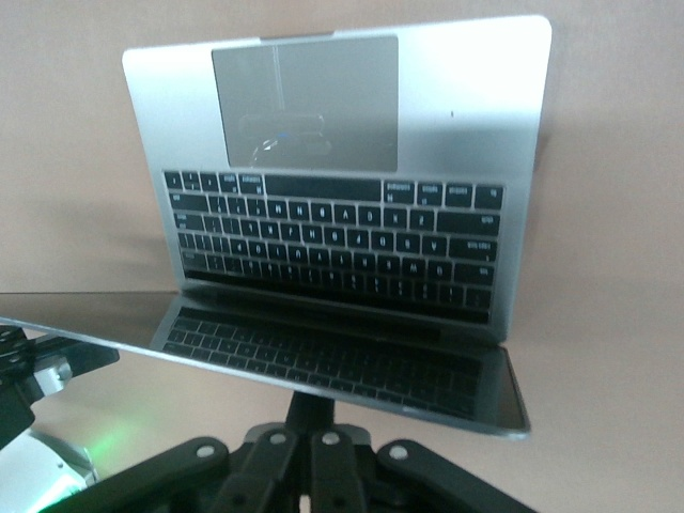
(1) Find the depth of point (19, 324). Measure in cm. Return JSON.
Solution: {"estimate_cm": 29.3}
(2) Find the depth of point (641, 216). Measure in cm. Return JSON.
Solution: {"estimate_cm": 24.7}
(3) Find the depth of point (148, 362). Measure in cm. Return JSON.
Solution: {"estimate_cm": 48.2}
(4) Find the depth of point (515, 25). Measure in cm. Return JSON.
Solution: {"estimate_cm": 22.3}
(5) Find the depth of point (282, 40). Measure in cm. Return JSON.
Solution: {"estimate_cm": 27.2}
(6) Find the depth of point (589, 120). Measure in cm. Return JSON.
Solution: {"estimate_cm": 23.7}
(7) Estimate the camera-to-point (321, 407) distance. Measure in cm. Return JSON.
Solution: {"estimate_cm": 13.9}
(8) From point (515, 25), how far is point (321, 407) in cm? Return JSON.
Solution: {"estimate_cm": 22.0}
